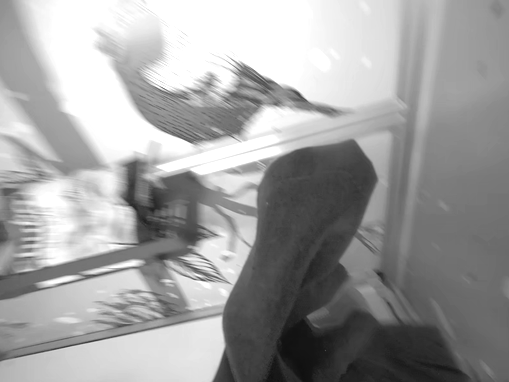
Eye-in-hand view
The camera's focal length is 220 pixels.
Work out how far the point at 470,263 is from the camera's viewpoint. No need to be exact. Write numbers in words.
fourteen inches

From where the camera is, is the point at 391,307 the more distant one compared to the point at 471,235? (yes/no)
yes

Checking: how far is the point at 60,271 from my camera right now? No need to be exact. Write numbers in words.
thirteen inches

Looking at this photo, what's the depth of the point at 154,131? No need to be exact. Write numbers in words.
sixteen inches

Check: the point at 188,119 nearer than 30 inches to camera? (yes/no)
yes

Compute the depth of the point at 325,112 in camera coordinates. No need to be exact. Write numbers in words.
sixteen inches

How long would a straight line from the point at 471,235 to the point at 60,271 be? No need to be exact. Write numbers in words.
twenty-five inches

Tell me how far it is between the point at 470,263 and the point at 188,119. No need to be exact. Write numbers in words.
twenty inches

